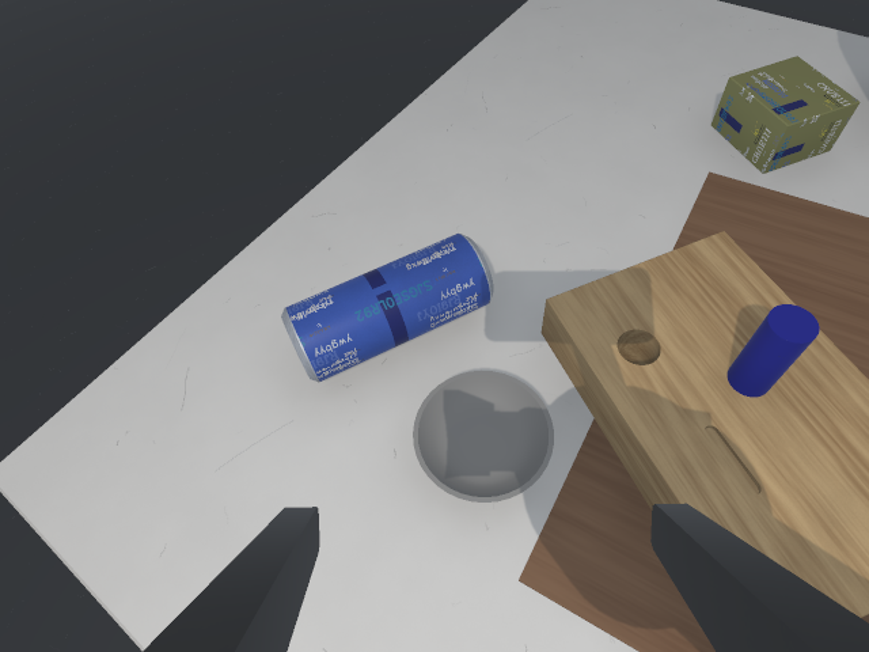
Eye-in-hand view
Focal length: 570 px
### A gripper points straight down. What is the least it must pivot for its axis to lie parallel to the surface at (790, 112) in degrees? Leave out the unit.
90

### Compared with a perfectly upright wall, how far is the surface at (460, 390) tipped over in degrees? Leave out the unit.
42

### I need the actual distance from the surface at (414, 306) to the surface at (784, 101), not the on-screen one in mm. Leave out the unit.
331

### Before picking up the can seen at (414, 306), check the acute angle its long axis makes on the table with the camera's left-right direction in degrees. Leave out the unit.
27

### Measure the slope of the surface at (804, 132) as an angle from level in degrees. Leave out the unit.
90

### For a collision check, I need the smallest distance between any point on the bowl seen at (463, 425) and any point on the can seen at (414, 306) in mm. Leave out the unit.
38

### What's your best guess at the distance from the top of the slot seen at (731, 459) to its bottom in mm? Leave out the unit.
3

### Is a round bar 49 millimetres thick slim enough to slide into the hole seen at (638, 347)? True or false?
False

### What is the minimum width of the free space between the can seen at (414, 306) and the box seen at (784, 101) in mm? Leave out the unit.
255

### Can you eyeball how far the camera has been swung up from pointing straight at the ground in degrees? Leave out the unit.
34

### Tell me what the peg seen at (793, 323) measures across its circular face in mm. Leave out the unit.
22

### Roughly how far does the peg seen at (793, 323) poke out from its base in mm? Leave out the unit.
56

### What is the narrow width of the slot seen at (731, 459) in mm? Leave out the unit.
8

